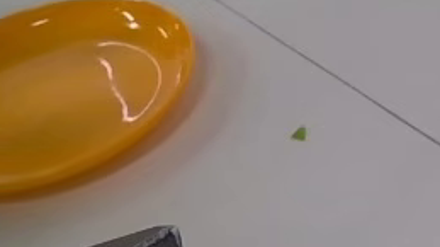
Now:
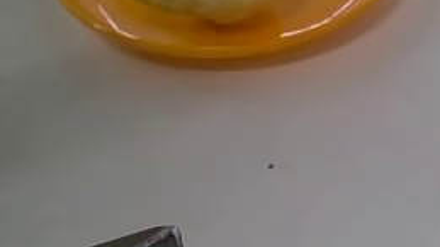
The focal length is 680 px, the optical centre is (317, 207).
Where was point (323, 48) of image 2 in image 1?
[136, 153]
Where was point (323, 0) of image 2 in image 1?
[129, 114]
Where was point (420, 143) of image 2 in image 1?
[228, 211]
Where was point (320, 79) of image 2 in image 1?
[136, 179]
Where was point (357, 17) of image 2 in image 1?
[162, 121]
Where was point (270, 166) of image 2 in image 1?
out of view
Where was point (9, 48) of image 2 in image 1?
out of view
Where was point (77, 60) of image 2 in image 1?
out of view
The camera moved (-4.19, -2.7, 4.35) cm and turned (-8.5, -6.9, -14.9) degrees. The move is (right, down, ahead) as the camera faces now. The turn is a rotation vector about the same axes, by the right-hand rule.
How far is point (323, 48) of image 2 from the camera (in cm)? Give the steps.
In image 1: (136, 153)
Lens distortion: small
Corrected for the turn = (136, 153) rotated by (8.5, 6.9, 14.9) degrees = (250, 18)
Disparity in x = 250 - 323 = -73 px
Pixels from centre = 250 - 317 = -67 px
Depth = (focal length * move right - pixels from centre * move ahead) / disparity = (680 * (-4.19) - (-67) * 4.35) / (-73) = (-2849.2 - (-291.45)) / (-73) = -2557.75 / (-73) = 35.0 cm
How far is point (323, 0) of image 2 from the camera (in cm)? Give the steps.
In image 1: (129, 114)
Lens distortion: small
Corrected for the turn = (129, 114) rotated by (8.5, 6.9, 14.9) degrees = (252, -23)
Disparity in x = 252 - 323 = -71 px
Pixels from centre = 252 - 317 = -65 px
Depth = (focal length * move right - pixels from centre * move ahead) / disparity = (680 * (-4.19) - (-65) * 4.35) / (-71) = (-2849.2 - (-282.75)) / (-71) = -2566.45 / (-71) = 36.1 cm
